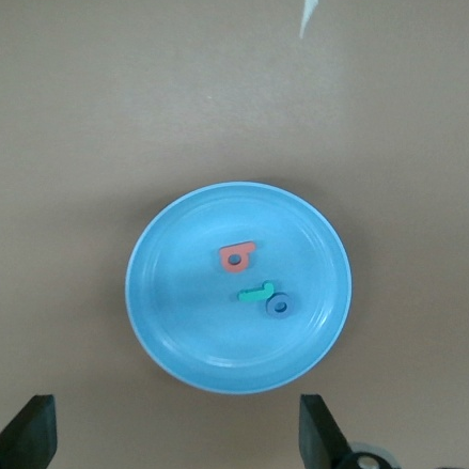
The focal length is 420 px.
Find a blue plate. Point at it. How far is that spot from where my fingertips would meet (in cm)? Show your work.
Where the fingertips would meet: at (179, 403), depth ≈ 16.4 cm
Blue plate: at (207, 322), depth ≈ 38.6 cm
Forward = object depth - fingertip depth = 38.6 - 16.4 = 22.2 cm
Right of the fingertips ≈ 1.3 cm
Down from the fingertips ≈ 0.8 cm
Straight-line distance = √(forward² + right² + down²) = √(22.2² + 1.3² + 0.8²) = 22.3 cm
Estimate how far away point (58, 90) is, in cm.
34.2
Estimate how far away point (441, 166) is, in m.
0.356
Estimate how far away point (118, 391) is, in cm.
41.1
